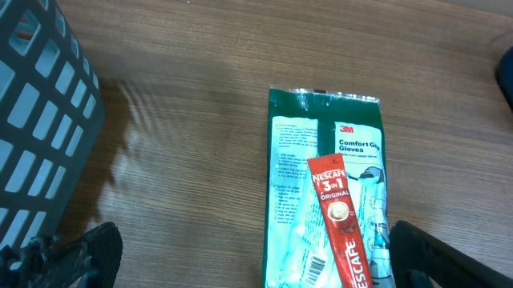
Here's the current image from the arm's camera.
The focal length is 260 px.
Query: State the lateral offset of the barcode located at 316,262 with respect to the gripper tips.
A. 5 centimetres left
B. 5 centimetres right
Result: B.
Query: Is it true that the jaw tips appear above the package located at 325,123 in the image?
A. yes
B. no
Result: B.
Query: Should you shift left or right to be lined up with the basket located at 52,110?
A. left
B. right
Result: A.
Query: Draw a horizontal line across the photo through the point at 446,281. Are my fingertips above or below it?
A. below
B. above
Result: B.
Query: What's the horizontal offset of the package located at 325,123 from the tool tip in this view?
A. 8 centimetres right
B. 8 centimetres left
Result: A.
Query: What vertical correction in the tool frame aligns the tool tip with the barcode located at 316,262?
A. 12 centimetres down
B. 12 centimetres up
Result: A.
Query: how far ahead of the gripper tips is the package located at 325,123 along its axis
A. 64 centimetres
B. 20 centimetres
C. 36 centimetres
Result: B.
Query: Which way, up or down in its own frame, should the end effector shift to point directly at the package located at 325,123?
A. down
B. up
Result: A.
